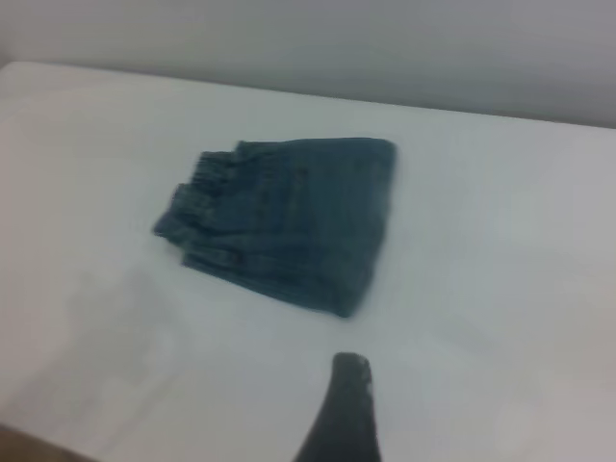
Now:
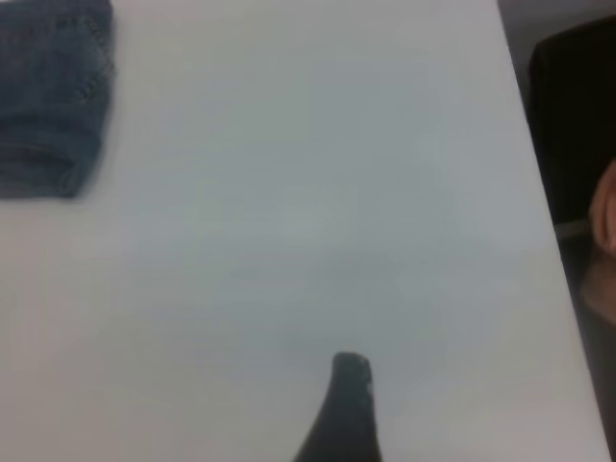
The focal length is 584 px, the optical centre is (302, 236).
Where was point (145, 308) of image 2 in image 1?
[392, 428]
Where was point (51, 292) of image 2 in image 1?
[325, 393]
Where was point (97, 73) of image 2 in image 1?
[378, 210]
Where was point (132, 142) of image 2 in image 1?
[397, 278]
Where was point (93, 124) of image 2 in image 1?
[370, 257]
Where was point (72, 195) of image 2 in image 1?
[345, 315]
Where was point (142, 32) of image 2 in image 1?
[417, 176]
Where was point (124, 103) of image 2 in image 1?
[395, 240]
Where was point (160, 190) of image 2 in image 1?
[414, 326]
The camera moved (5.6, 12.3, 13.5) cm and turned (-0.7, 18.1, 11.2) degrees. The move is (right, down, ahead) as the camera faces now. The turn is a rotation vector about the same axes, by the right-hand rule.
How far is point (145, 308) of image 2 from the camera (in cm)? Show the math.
In image 1: (392, 428)
Lens distortion: small
Without the rotation = (392, 428) rotated by (0.7, -18.1, -11.2) degrees = (242, 416)
Parallax in y = 416 - 308 = 108 px
Pixels from centre = 416 - 236 = 180 px
Depth = (focal length * move down - pixels from centre * move ahead) / parallax = (584 * 12.3 - 180 * 13.5) / 108 = (7183.2 - 2430) / 108 = 4753.2 / 108 = 44.0 cm
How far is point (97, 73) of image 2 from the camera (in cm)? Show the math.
In image 1: (378, 210)
Lens distortion: small
Without the rotation = (378, 210) rotated by (0.7, -18.1, -11.2) degrees = (186, 206)
Parallax in y = 206 - 73 = 133 px
Pixels from centre = 206 - 236 = -30 px
Depth = (focal length * move down - pixels from centre * move ahead) / parallax = (584 * 12.3 - (-30) * 13.5) / 133 = (7183.2 - (-405)) / 133 = 7588.2 / 133 = 57.1 cm
